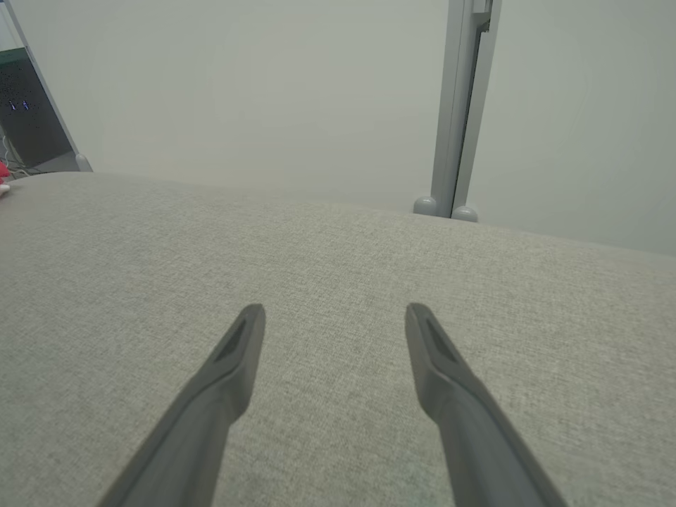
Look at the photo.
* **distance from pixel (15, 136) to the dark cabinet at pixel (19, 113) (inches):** 4.7
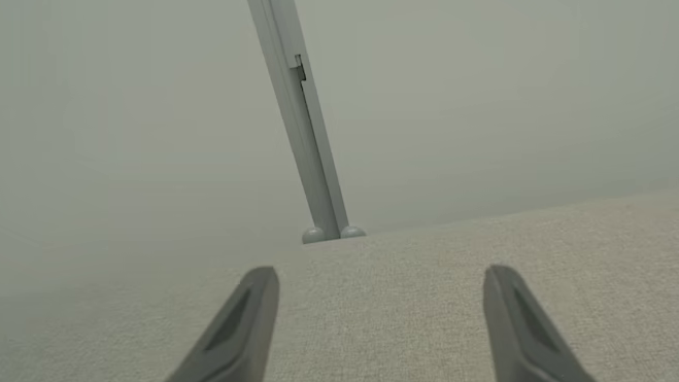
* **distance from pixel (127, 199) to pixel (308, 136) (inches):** 12.5
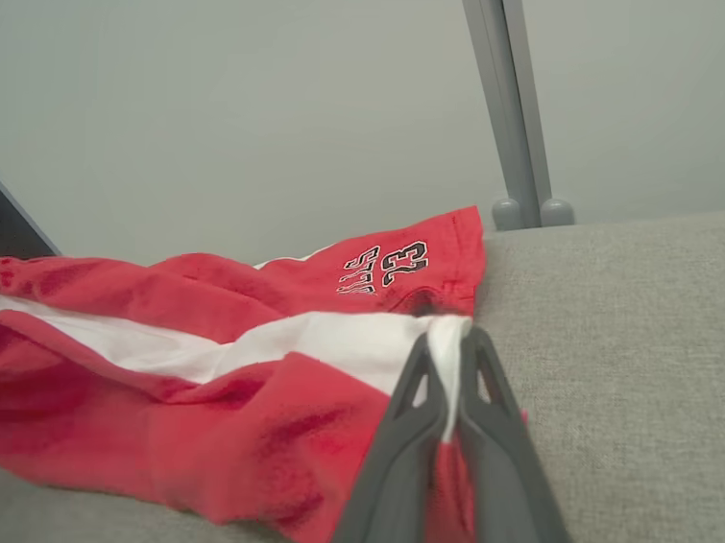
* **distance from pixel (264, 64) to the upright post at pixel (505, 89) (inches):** 12.0
